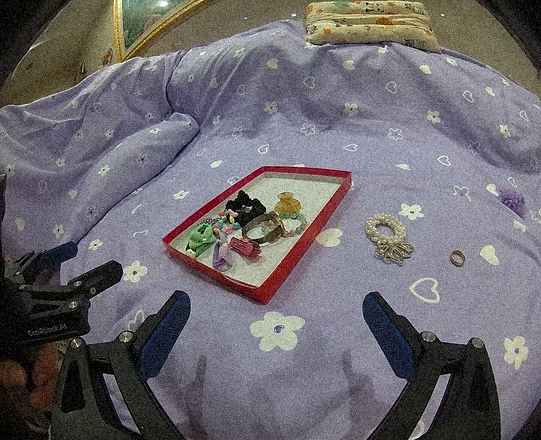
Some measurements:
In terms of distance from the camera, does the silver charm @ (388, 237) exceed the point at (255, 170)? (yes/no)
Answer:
no
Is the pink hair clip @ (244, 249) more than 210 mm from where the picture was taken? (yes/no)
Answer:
yes
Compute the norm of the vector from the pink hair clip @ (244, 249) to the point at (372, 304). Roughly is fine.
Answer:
193 mm
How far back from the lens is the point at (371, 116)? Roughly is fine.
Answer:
470 mm
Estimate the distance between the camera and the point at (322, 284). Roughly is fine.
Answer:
210 mm
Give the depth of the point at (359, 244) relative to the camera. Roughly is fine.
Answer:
247 mm
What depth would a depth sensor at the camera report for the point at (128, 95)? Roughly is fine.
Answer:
603 mm
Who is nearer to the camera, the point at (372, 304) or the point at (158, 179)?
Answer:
the point at (372, 304)
